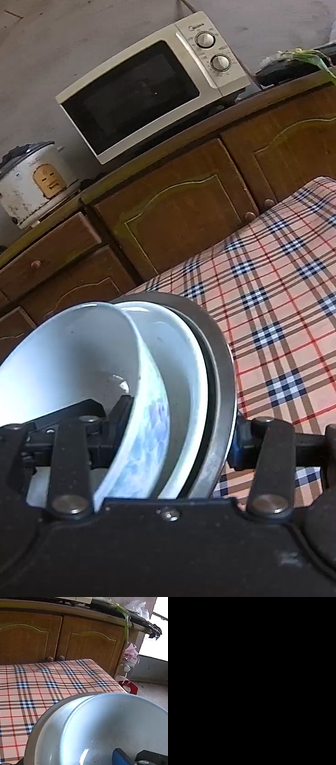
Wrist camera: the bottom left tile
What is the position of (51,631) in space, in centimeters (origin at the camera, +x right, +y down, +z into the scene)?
(-14.9, -23.3, 80.5)

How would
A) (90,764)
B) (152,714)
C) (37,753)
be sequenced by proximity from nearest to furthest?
(37,753), (90,764), (152,714)

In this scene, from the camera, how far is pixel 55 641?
2.748 feet

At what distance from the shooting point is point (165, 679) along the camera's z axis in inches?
90.92

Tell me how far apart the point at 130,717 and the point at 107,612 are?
894 millimetres

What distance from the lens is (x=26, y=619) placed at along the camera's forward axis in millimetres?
733

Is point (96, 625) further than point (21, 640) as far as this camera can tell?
Yes

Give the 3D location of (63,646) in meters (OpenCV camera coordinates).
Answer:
(-0.098, -0.170, 0.865)

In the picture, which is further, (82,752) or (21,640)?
(21,640)

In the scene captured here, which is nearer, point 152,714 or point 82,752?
point 82,752

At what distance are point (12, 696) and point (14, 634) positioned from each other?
0.369 meters

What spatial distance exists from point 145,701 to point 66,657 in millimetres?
767

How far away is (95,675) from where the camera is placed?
0.754 meters

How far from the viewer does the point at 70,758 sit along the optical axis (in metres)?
0.123

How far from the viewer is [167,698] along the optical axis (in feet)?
6.357

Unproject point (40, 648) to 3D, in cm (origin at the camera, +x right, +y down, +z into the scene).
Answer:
(-20.1, -15.6, 82.6)

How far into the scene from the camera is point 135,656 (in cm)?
123.0

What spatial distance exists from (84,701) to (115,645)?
886 mm

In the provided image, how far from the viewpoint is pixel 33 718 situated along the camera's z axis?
0.438 metres

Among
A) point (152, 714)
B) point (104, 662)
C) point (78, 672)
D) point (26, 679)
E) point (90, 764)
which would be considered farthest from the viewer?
point (104, 662)

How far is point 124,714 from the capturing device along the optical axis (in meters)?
0.156

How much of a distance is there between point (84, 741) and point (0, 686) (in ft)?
1.549

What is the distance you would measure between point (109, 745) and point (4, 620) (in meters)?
0.733
